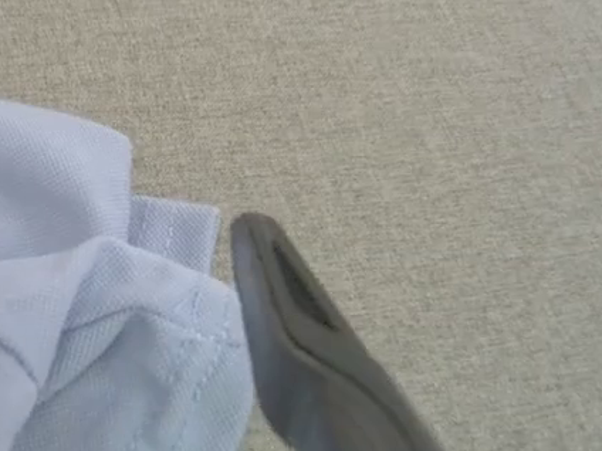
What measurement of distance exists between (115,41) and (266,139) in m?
0.05

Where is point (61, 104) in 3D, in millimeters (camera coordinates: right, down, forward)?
(-61, -32, 178)

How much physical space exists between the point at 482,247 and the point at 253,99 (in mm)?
68

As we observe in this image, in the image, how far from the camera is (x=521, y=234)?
8.03 inches

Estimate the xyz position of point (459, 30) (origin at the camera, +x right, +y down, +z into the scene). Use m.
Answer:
(0.047, -0.060, 0.236)

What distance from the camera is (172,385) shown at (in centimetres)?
14.7

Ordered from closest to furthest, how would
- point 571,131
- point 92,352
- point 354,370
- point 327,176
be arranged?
point 354,370, point 92,352, point 327,176, point 571,131

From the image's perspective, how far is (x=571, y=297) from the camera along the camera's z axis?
0.654 feet

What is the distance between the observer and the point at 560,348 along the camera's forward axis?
19.1cm

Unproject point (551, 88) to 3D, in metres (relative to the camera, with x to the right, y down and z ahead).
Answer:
(0.071, -0.041, 0.234)

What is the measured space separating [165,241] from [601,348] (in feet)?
0.34

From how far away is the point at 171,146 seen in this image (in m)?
0.18

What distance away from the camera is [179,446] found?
5.80 inches

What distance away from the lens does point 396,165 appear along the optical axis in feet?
0.66

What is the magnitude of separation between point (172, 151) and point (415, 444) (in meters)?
0.12

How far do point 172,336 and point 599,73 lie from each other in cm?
16.4

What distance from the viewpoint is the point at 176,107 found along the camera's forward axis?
18.9cm

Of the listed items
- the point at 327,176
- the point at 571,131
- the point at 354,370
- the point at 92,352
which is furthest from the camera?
the point at 571,131

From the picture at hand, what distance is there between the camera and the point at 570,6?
25.6cm

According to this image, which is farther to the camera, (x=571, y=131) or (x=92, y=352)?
(x=571, y=131)

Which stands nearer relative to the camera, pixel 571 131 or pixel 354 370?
pixel 354 370

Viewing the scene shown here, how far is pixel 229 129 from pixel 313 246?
0.123 feet
